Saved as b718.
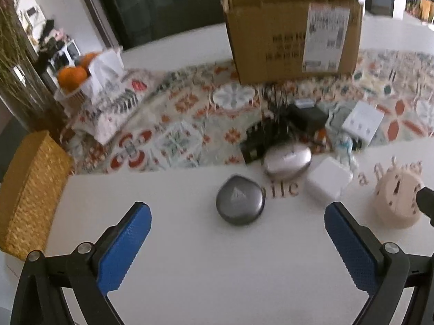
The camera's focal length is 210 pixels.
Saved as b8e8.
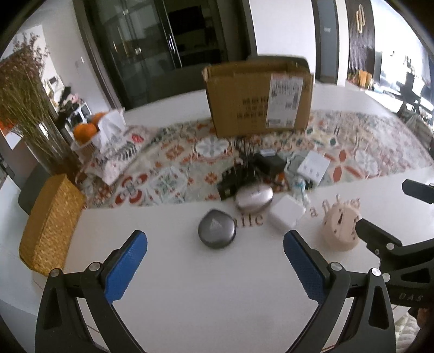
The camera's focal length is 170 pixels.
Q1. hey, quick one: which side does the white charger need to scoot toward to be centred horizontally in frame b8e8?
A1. left

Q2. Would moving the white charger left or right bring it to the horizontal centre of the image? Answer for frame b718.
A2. left

